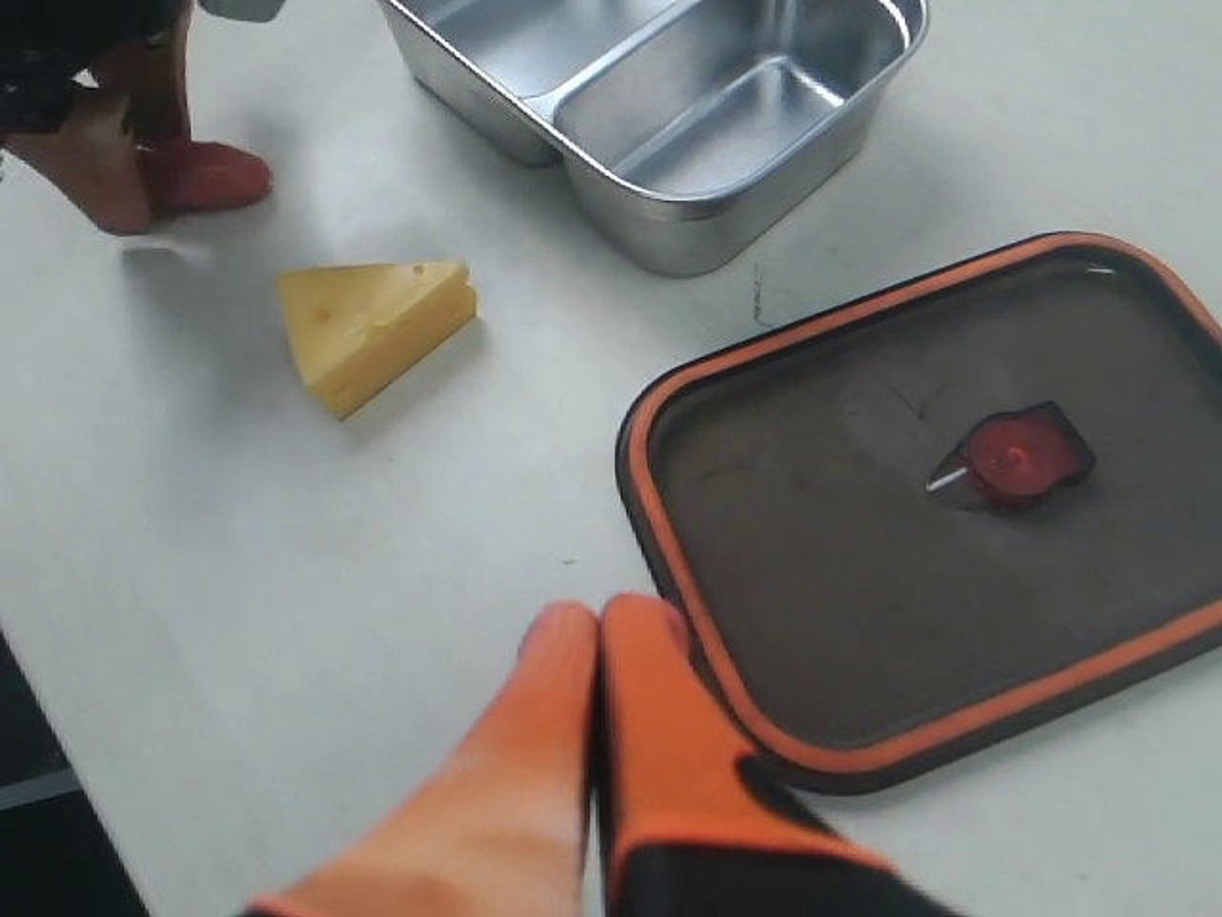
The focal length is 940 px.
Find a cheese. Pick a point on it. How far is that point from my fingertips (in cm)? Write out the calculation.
Where the fingertips would meet: pixel (603, 667), depth ≈ 12.0 cm
Cheese: pixel (373, 321), depth ≈ 33.3 cm
Forward = object depth − fingertip depth = 33.3 − 12.0 = 21.3 cm
Right of the fingertips ≈ -8.2 cm
Down from the fingertips ≈ -6.5 cm
Total distance = √(forward² + right² + down²) = √(21.3² + (-8.2)² + (-6.5)²) = 23.7 cm
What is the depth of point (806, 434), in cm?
33.7
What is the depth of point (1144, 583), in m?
0.30
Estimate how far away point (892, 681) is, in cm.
29.5
